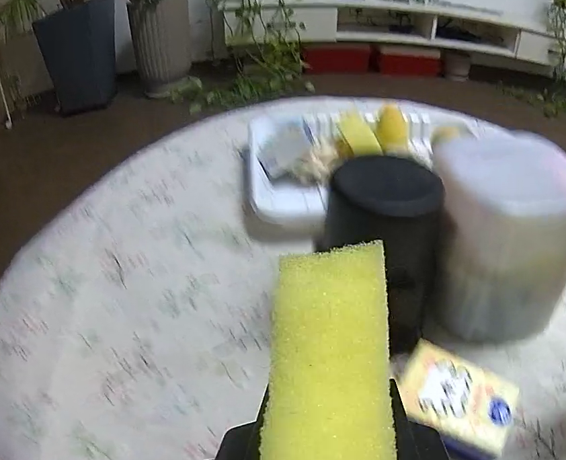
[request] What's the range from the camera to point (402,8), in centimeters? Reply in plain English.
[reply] The distance from the camera to point (402,8) is 171.1 centimeters.
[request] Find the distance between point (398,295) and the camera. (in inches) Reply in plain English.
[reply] The camera sees point (398,295) at a depth of 9.3 inches.
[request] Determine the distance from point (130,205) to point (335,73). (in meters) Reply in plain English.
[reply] Point (335,73) lies at a distance from point (130,205) of about 1.831 meters.
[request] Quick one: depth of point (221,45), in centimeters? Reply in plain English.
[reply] Relative to the camera, point (221,45) sits at a depth of 192.6 centimeters.
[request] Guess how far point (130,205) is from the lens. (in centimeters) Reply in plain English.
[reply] Point (130,205) appears at a camera distance of 41.3 centimeters.
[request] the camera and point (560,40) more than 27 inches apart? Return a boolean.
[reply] true
